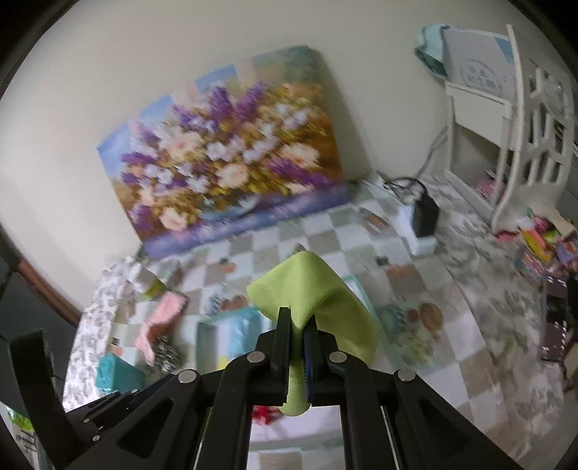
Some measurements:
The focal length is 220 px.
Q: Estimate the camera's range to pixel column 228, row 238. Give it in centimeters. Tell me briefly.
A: The distance between the lens and pixel column 228, row 238 is 55.5 centimeters.
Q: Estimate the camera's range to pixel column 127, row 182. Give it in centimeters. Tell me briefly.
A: The distance between the lens and pixel column 127, row 182 is 45.1 centimeters.
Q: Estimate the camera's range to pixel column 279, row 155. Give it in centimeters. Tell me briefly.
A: The distance between the lens and pixel column 279, row 155 is 45.2 centimeters.
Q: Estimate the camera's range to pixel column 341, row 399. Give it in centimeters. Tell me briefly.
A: The distance between the lens and pixel column 341, row 399 is 6.6 centimeters.
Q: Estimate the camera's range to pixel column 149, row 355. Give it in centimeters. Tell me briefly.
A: The distance between the lens and pixel column 149, row 355 is 32.6 centimeters.
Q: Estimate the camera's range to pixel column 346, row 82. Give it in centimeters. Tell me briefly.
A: The distance between the lens and pixel column 346, row 82 is 39.2 centimeters.
